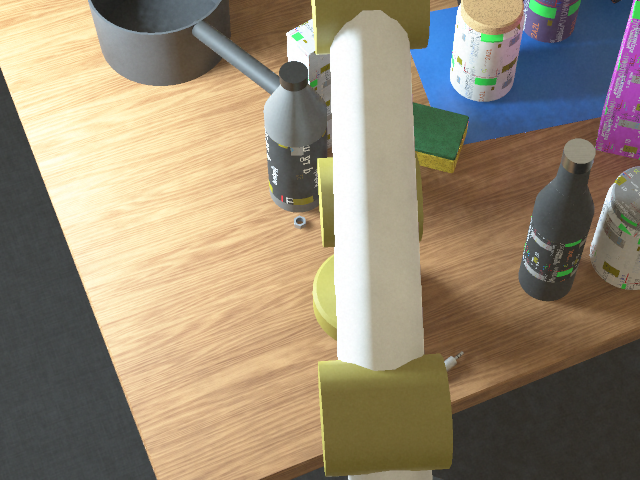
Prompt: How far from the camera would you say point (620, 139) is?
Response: 1.5 metres.

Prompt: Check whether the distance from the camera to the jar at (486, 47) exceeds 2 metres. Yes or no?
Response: No.

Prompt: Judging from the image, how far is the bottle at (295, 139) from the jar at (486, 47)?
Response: 0.3 metres.

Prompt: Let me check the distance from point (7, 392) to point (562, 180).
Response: 1.3 metres.

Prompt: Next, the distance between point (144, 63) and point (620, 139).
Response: 0.6 metres.

